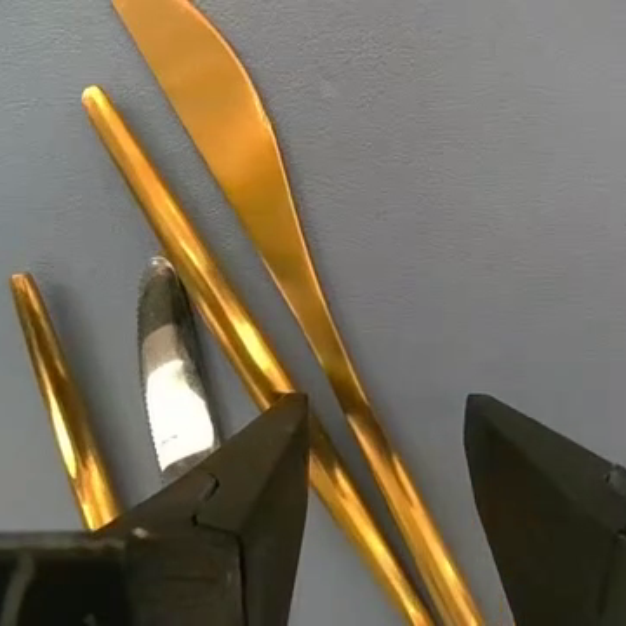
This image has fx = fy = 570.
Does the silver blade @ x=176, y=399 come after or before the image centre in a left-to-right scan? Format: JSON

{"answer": "before"}

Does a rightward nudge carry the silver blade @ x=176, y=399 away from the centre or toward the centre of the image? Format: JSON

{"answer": "toward the centre"}

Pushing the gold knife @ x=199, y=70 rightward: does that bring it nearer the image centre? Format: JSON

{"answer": "yes"}

